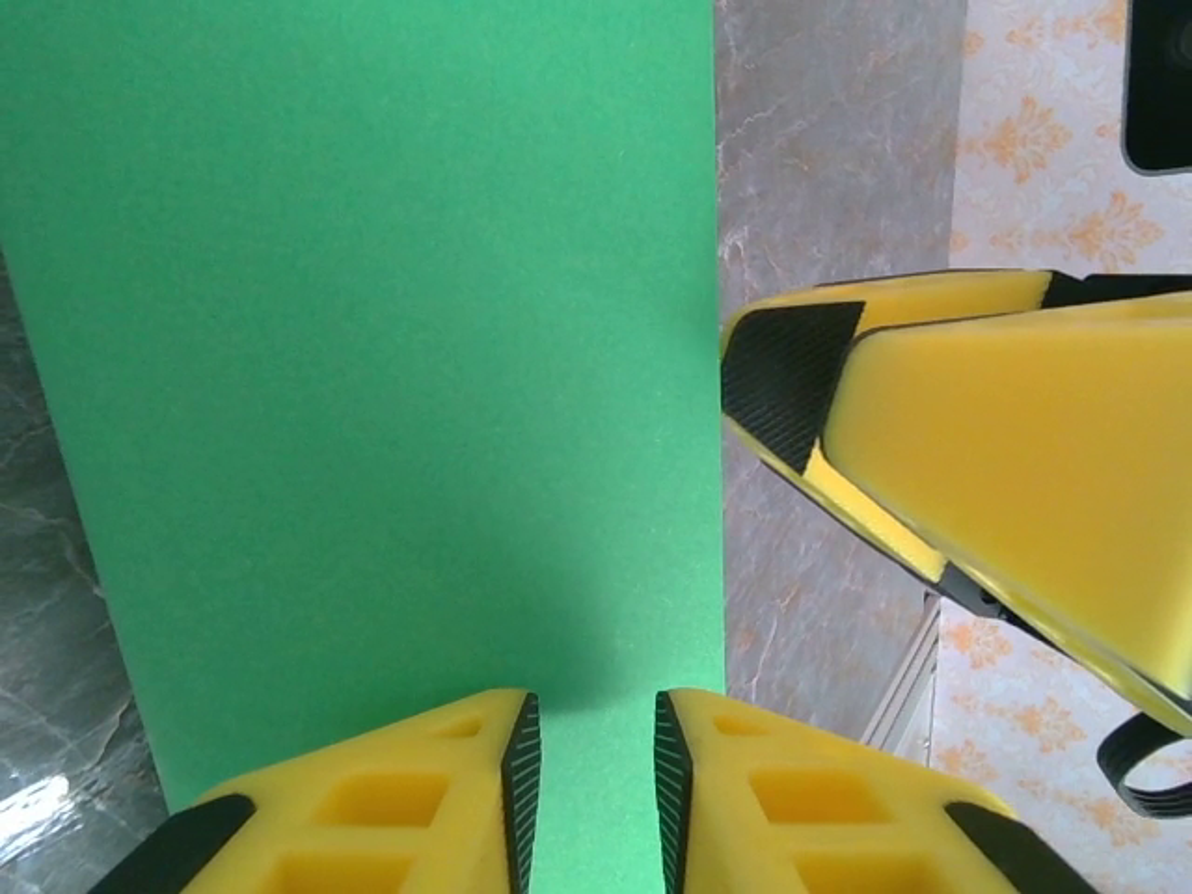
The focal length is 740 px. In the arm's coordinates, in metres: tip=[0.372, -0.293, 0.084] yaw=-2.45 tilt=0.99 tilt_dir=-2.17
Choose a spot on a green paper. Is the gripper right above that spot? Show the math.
Green paper: pixel (362, 265)
Going straight down, the gripper lands at: (572, 710)
Offset right in the image ~ -0.015 m
Offset up in the image ~ 0.057 m
Image right, in the arm's axes = (cos(yaw), sin(yaw)) = (cos(-2.45), sin(-2.45)) = (-0.770, -0.638)
Image up, in the arm's axes = (-sin(yaw), cos(yaw)) = (0.638, -0.770)
Move = offset right * image right + offset up * image up = -0.015 * (-0.770, -0.638) + 0.057 * (0.638, -0.770) = (0.048, -0.034) m
New position = tip + move = (0.372, -0.293) + (0.048, -0.034) = (0.420, -0.327) m
Distance to move = sqrt(0.048**2 + (-0.034)**2) = 0.059 m
Lined up (within 0.02 m)? 0.059 >= 0.02, so no
